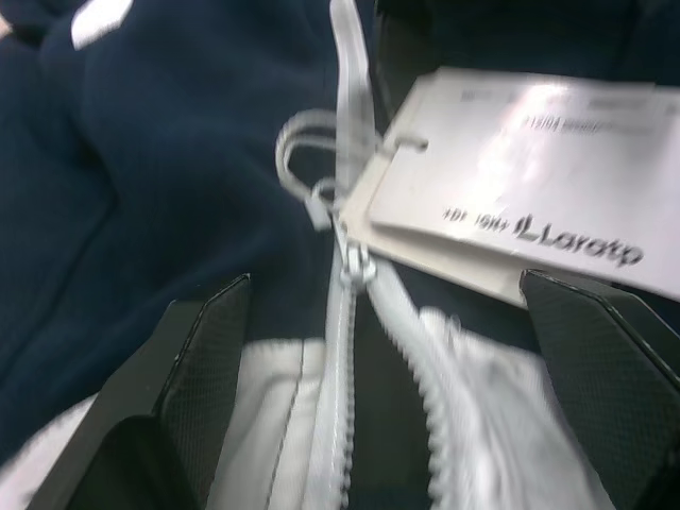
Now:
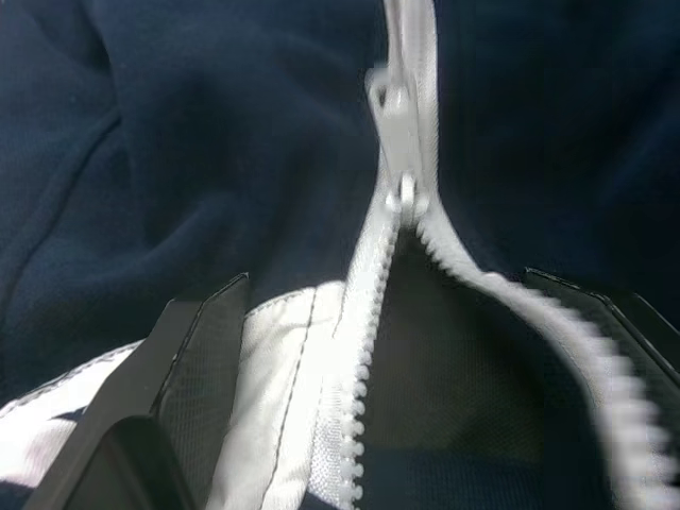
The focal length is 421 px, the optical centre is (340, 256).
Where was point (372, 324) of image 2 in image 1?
[339, 383]
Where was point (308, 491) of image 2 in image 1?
out of view
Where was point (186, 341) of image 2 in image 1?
on the gripper
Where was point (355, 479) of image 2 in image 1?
out of view
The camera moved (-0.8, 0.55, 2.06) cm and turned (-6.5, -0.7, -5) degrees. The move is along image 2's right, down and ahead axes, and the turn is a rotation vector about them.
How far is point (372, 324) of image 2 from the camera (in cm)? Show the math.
Match in image 1: (339, 383)
Lens distortion: small
Without the rotation = (339, 383) rotated by (6.5, 0.7, 5) degrees = (335, 332)
Parallax in x = 335 - 372 = -37 px
Pixels from centre = 335 - 340 = -5 px
Depth = (focal length × move right - pixels from centre × move ahead) / parallax = (421 × (-0.8) - (-5) × 2.06) / (-37) = (-336.8 - (-10.3)) / (-37) = -326.5 / (-37) = 8.8 cm
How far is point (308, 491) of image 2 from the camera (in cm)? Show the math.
Match in image 1: out of view, so can't triangulate
Depth ≈ 7.4 cm
